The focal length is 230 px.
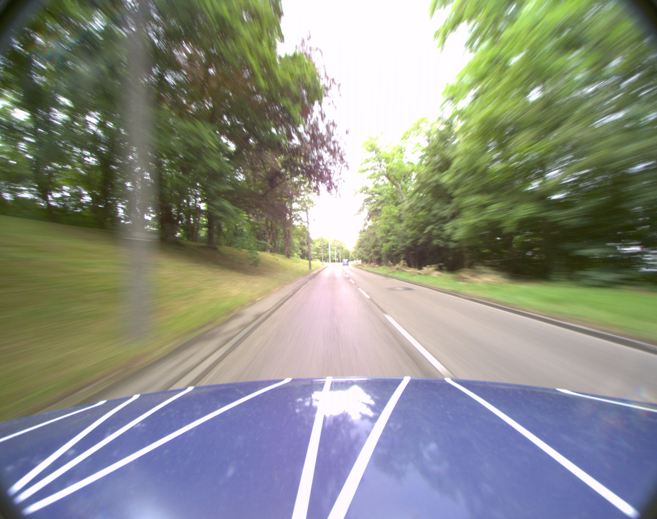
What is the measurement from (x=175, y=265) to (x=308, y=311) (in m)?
7.09

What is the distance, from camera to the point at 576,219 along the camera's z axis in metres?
6.80

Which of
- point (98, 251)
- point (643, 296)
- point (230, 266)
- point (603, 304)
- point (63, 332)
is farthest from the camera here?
point (230, 266)

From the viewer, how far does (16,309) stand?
4202 mm

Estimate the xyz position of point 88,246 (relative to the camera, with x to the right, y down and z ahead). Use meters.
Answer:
(-9.36, -0.59, 8.96)

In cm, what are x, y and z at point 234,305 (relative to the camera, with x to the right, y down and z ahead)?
(-328, 148, 793)

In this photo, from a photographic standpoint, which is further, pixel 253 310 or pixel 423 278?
pixel 423 278

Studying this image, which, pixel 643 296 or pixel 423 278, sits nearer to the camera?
pixel 643 296

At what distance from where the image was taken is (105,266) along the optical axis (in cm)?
755

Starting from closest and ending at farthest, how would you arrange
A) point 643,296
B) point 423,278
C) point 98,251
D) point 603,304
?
point 603,304, point 643,296, point 98,251, point 423,278

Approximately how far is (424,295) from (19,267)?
40.8 feet

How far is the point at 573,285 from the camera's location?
777cm

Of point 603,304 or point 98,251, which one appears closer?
point 603,304

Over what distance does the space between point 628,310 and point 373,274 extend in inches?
762

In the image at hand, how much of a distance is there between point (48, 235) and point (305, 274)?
18665 mm

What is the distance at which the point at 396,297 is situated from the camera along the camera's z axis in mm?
9870

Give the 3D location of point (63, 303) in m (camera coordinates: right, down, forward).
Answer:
(-5.60, 0.87, 4.86)

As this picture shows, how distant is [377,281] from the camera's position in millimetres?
16754

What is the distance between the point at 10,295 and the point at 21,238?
15.2 feet

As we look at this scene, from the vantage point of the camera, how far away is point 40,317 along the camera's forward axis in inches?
165

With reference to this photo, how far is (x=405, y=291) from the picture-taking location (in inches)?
452

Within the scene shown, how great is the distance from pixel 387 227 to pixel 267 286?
1736 cm

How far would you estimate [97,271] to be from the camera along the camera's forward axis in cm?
695
